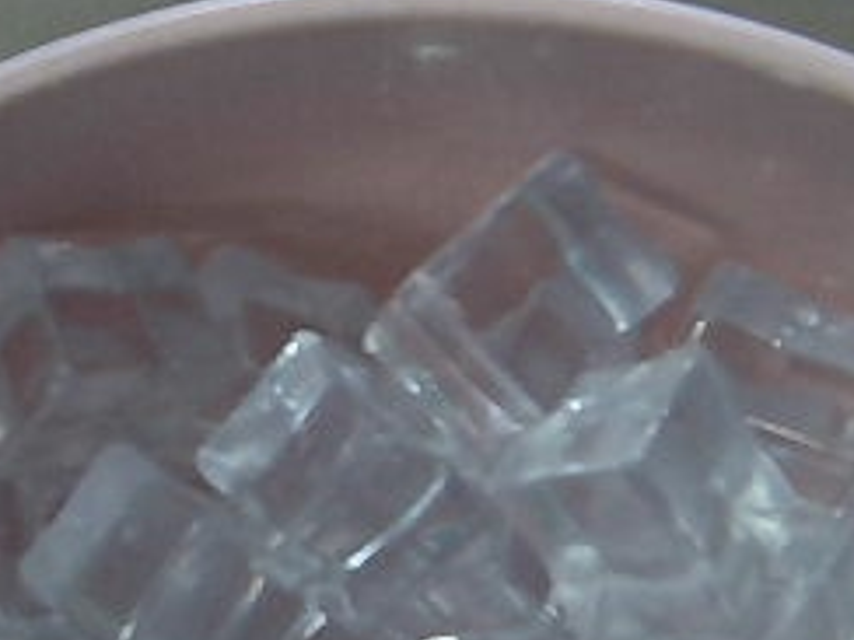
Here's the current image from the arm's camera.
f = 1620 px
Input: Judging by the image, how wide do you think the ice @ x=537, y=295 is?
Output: Close to 0.02 metres.
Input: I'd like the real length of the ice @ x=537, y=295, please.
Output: It's about 0.03 metres long.
